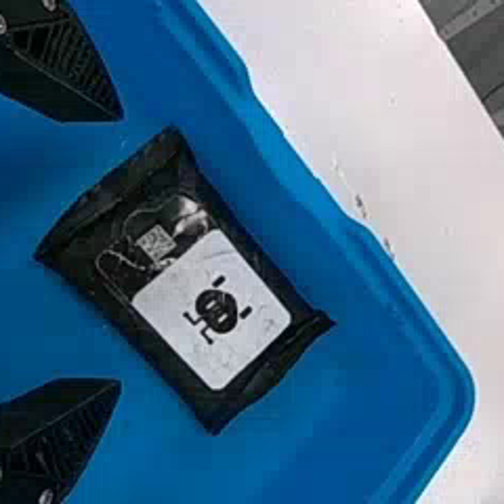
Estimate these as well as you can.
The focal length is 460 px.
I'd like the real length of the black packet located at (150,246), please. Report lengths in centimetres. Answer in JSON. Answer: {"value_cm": 13.8}
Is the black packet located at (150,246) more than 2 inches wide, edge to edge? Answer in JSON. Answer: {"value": true}
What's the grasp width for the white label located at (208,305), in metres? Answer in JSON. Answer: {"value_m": 0.055}
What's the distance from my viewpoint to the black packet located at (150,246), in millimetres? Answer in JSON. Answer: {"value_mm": 221}
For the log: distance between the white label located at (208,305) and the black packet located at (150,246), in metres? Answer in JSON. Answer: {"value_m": 0.042}
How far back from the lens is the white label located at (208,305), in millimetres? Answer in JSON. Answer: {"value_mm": 232}
